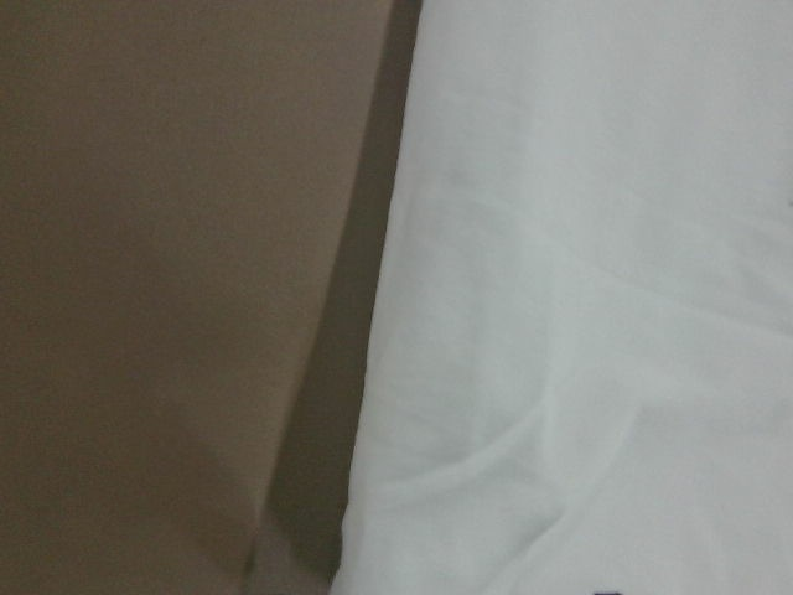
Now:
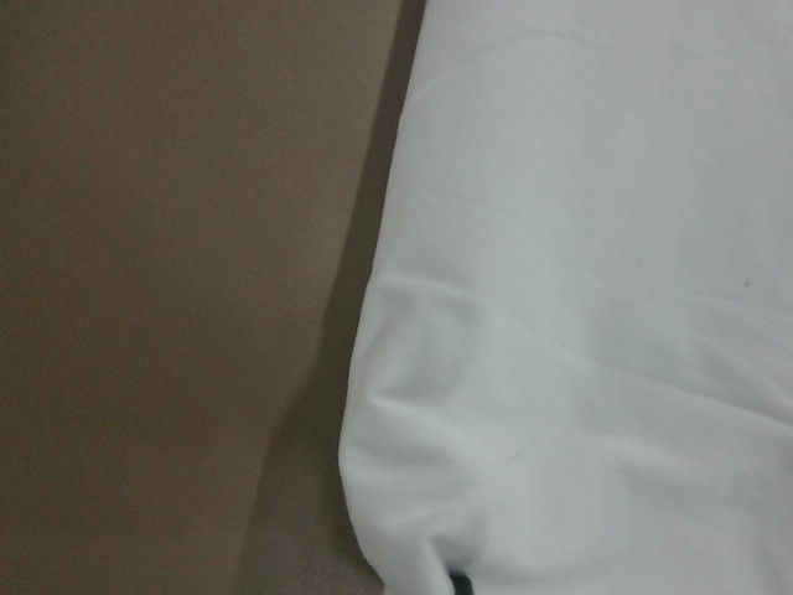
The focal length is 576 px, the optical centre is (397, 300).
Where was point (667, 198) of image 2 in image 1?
[708, 107]
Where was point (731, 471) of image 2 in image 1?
[772, 403]
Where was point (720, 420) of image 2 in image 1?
[761, 348]
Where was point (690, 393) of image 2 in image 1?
[731, 318]
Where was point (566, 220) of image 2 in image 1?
[601, 126]
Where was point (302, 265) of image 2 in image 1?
[316, 169]
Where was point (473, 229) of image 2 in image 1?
[502, 133]
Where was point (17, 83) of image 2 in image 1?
out of view
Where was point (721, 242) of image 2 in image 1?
[765, 157]
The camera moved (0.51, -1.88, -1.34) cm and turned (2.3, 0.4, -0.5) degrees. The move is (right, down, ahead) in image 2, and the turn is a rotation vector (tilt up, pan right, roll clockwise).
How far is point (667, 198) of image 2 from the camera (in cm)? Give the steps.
Match in image 1: (708, 107)
Lens distortion: small
Corrected for the turn = (708, 107) rotated by (-2.3, -0.4, 0.5) degrees = (701, 136)
Shift in y = 136 - 198 = -62 px
Pixels from centre = 136 - 300 = -164 px
Depth = (focal length × move down - pixels from centre × move ahead) / shift = (576 × (-1.88) - (-164) × (-1.34)) / (-62) = (-1082.88 - 219.76) / (-62) = -1302.64 / (-62) = 21.0 cm
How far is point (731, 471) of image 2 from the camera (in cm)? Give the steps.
Match in image 1: (772, 403)
Lens distortion: small
Corrected for the turn = (772, 403) rotated by (-2.3, -0.4, 0.5) degrees = (768, 430)
Shift in y = 430 - 471 = -41 px
Pixels from centre = 430 - 300 = 130 px
Depth = (focal length × move down - pixels from centre × move ahead) / shift = (576 × (-1.88) - 130 × (-1.34)) / (-41) = (-1082.88 - (-174.2)) / (-41) = -908.68 / (-41) = 22.2 cm
